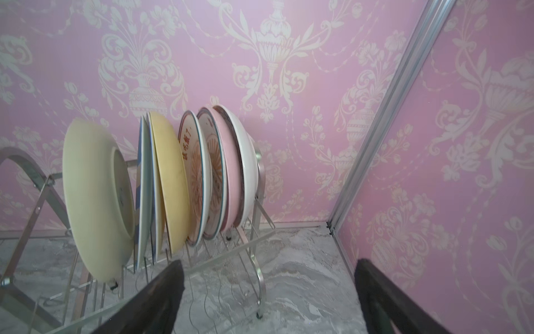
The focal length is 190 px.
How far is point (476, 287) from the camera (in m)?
0.332
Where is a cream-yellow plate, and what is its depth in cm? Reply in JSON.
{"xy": [171, 167], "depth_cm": 21.2}
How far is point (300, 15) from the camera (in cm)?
38.1
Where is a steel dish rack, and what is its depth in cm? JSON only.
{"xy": [225, 292], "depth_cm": 50.8}
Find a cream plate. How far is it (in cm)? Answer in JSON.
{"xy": [208, 125], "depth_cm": 27.7}
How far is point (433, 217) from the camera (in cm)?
40.7
